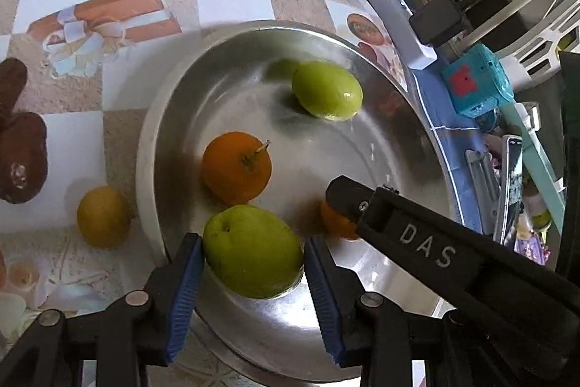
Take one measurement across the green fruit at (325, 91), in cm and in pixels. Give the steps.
Real span ≈ 3.9 cm
Edges: (320, 119), (332, 62)
Span in pixels = sqrt((332 - 320)^2 + (119 - 62)^2) = 58 px
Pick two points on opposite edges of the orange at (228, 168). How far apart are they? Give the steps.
Real span ≈ 3.6 cm
Edges: (200, 173), (271, 162)
Span in pixels = sqrt((271 - 200)^2 + (173 - 162)^2) = 72 px
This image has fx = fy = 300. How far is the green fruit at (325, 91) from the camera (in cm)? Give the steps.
Depth = focal length * real span / span in pixels = 300 * 3.9 / 58 = 20.2 cm
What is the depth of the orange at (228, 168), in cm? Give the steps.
Depth = focal length * real span / span in pixels = 300 * 3.6 / 72 = 15.0 cm
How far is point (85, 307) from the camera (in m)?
0.114
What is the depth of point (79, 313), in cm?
11.2
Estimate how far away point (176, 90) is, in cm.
13.9
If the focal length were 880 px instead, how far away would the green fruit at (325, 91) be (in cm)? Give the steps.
Depth = focal length * real span / span in pixels = 880 * 3.9 / 58 = 59.2 cm
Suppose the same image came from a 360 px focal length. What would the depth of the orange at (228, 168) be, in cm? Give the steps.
Depth = focal length * real span / span in pixels = 360 * 3.6 / 72 = 18.0 cm
